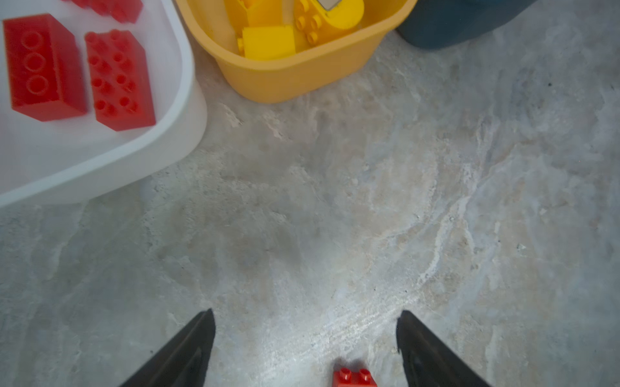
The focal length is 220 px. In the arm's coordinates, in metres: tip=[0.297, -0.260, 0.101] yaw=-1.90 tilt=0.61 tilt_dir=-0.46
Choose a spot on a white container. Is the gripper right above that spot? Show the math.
White container: at (65, 160)
Spot straight below the gripper: (292, 279)
Error right in the picture ≈ -0.178 m
Error up in the picture ≈ 0.090 m
Picture right, in the arm's axes = (cos(yaw), sin(yaw)) = (cos(-1.90), sin(-1.90)) = (-0.323, -0.946)
Picture up, in the arm's axes = (-sin(yaw), cos(yaw)) = (0.946, -0.323)
Move = error right × picture right + error up × picture up = -0.178 × (-0.323, -0.946) + 0.090 × (0.946, -0.323) = (0.143, 0.139) m
Target = tip + move = (0.297, -0.260) + (0.143, 0.139) = (0.440, -0.121) m
Length of the move = √(0.143² + 0.139²) = 0.199 m
Lined up (within 0.02 m)? 0.199 ≥ 0.02, so no
